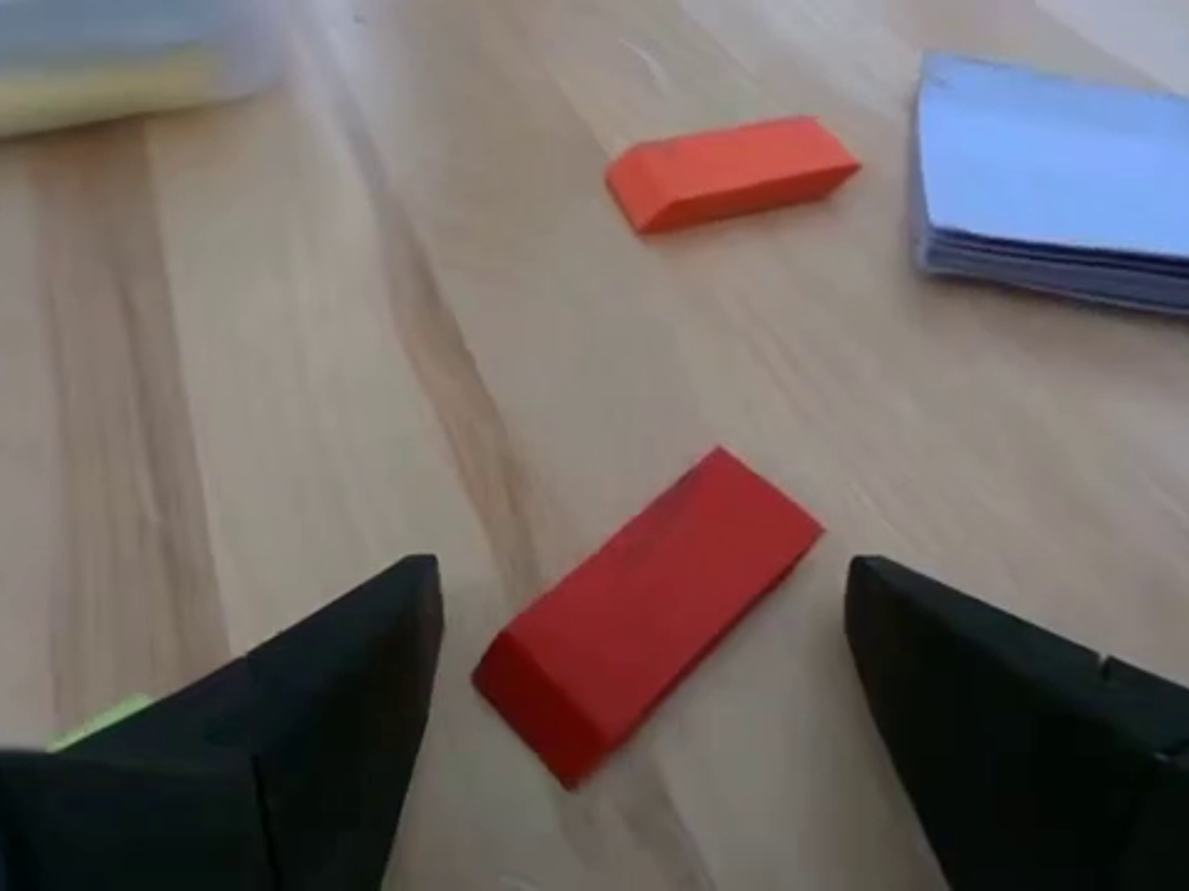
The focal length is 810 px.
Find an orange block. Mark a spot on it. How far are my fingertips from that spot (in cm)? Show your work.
Where the fingertips would meet: pixel (639, 588), depth ≈ 10.9 cm
Orange block: pixel (731, 172), depth ≈ 16.3 cm
Forward = object depth - fingertip depth = 16.3 - 10.9 = 5.4 cm
Right of the fingertips ≈ 2.4 cm
Down from the fingertips ≈ -7.5 cm
Distance = sqrt(forward^2 + right^2 + down^2) = sqrt(5.4^2 + 2.4^2 + (-7.5)^2) = 9.5 cm
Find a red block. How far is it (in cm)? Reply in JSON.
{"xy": [650, 607], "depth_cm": 10.6}
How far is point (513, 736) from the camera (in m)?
0.102
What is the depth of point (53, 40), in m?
0.160
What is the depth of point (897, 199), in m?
0.169
